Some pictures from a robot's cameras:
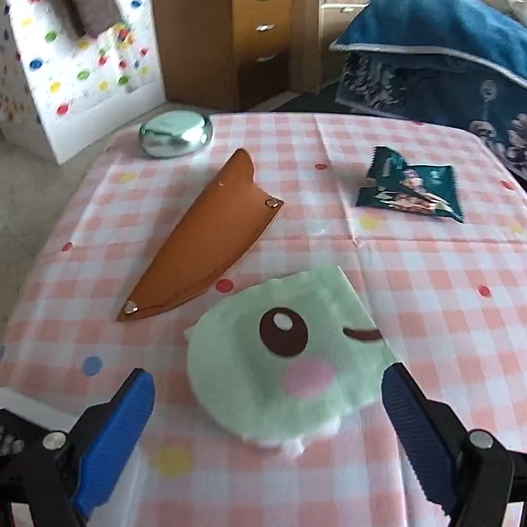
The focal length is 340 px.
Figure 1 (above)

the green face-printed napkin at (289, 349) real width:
86 millimetres
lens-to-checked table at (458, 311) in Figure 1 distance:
169 millimetres
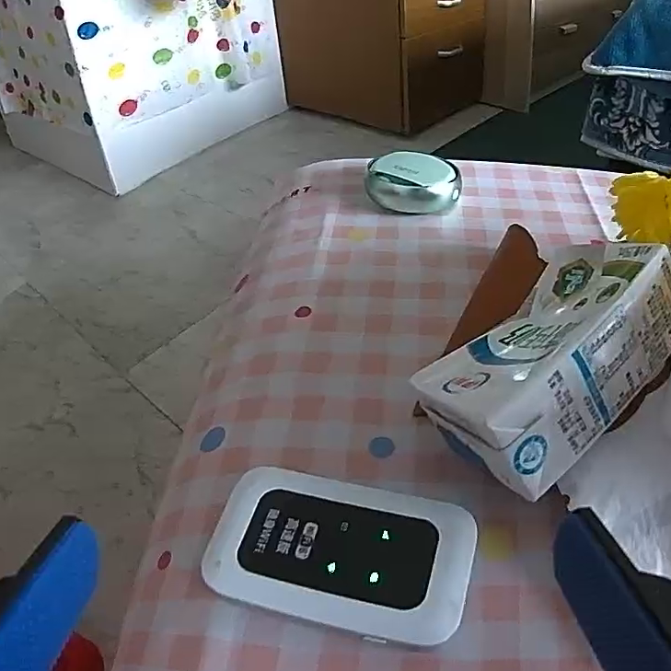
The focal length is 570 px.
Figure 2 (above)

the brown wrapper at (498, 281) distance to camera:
292 millimetres
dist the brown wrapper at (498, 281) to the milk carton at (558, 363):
126 millimetres
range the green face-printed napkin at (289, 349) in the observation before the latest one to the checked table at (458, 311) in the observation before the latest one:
104 millimetres
